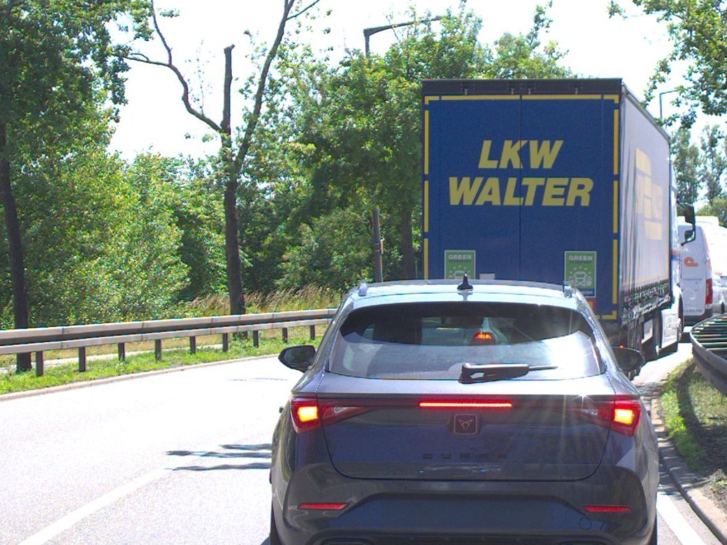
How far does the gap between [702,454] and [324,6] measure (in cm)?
2782

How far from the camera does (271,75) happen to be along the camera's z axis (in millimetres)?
42769

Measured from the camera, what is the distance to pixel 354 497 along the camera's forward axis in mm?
8829

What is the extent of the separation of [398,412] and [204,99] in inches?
1345

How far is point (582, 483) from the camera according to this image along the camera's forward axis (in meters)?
8.74

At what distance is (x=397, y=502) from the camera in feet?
29.0

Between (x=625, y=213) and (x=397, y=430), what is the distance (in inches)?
747

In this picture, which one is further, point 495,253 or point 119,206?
point 119,206

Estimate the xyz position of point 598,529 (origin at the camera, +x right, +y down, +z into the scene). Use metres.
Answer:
(0.95, 1.04, 8.80)

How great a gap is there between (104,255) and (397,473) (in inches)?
1551

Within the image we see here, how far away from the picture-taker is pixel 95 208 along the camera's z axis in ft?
146

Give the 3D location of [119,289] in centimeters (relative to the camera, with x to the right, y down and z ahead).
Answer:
(-532, 37, 4739)

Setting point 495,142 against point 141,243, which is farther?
point 141,243

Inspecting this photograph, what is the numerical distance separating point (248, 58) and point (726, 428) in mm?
26362

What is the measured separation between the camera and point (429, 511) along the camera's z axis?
8.87 meters

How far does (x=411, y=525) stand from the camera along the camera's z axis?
8.43 m

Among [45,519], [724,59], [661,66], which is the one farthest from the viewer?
[724,59]

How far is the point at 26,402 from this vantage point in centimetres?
2511

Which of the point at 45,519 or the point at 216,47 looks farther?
the point at 216,47

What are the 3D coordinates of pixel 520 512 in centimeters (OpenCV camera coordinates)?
(64, 97, 886)

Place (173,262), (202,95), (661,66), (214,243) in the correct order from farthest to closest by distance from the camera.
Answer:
(214,243) > (173,262) > (202,95) > (661,66)

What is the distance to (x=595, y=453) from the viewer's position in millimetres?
8868

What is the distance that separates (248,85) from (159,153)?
10.0 meters
